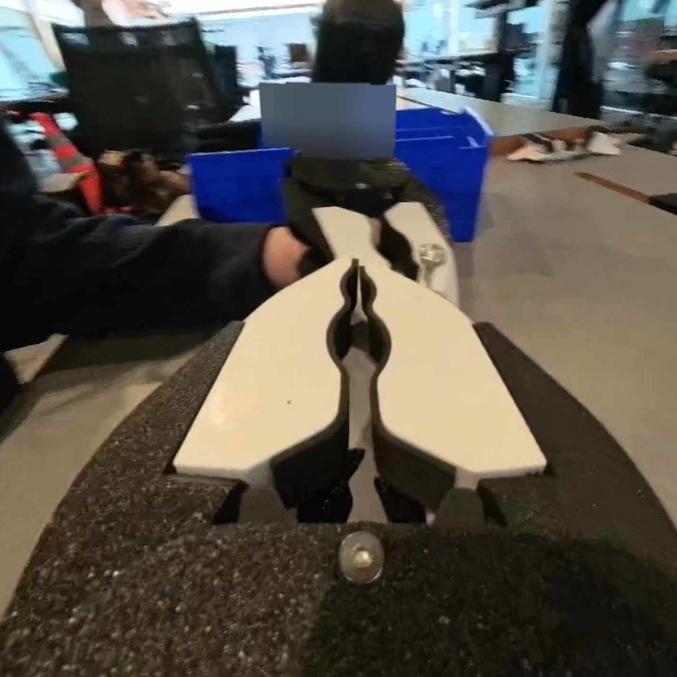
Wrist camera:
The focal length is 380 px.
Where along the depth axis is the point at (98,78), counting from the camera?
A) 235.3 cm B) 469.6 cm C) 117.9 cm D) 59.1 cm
C) 117.9 cm
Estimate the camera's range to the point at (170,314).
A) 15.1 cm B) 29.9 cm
B) 29.9 cm
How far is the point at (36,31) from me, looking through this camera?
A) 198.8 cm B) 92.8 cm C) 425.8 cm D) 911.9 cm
C) 425.8 cm
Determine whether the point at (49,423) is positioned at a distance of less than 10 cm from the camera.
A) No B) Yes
A) No
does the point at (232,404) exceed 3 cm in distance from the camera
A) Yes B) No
A) Yes
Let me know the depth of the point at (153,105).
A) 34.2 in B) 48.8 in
B) 48.8 in
